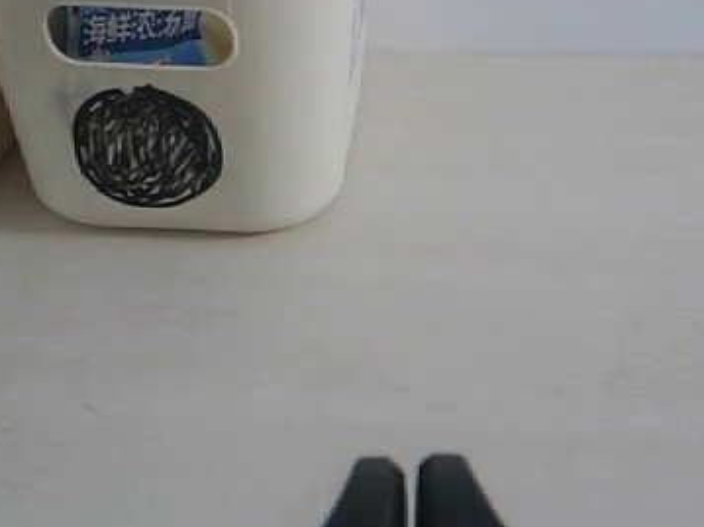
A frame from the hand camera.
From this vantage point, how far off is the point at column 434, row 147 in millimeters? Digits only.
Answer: 558
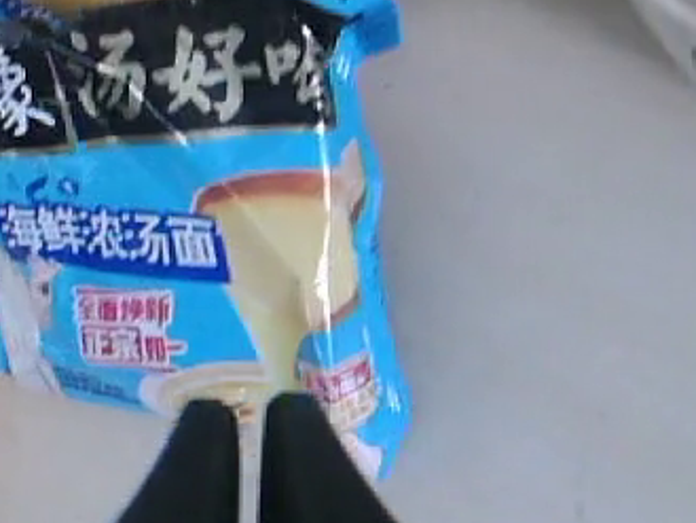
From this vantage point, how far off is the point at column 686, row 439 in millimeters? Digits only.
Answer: 289
